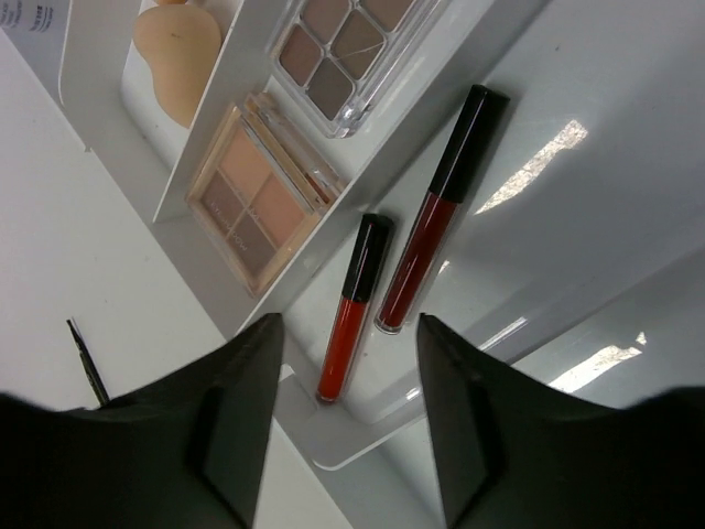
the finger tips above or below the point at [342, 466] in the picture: above
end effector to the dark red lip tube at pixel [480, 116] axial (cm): 4.7
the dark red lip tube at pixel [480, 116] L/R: right
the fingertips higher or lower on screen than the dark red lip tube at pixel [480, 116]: lower
